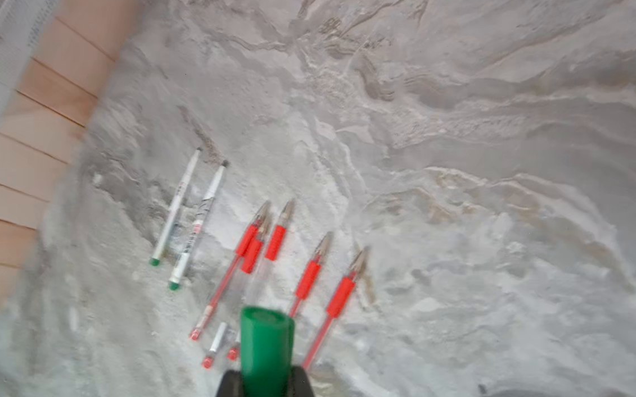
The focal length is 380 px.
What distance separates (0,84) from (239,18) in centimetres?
30.7

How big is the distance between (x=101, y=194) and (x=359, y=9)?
0.395 meters

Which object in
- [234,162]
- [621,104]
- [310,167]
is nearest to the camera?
[621,104]

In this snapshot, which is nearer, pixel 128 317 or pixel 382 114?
pixel 382 114

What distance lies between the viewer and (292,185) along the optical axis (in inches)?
13.77

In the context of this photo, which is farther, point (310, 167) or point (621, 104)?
point (310, 167)

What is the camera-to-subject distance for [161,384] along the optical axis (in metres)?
0.347

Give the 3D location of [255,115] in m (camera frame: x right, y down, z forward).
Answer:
(-0.070, -0.085, 0.397)

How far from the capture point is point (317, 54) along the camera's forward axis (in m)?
0.383

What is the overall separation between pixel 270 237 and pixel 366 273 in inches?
3.68

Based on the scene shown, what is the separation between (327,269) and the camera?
12.24 inches

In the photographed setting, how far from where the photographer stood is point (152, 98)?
0.494 m

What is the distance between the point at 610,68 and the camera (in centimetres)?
27.0

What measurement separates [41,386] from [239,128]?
377 millimetres

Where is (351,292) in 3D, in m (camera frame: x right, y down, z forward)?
(0.022, 0.066, 0.295)

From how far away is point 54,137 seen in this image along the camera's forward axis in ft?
1.892

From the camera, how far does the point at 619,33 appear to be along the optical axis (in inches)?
10.78

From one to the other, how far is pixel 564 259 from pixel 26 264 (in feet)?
2.120

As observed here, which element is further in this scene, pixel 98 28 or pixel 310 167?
pixel 98 28

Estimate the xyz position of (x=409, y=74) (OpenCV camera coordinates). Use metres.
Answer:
(0.075, -0.100, 0.331)

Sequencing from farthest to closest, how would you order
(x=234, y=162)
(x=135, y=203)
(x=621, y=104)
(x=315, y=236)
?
(x=135, y=203)
(x=234, y=162)
(x=315, y=236)
(x=621, y=104)

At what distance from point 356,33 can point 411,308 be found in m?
0.242

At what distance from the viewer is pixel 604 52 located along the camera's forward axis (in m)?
0.274
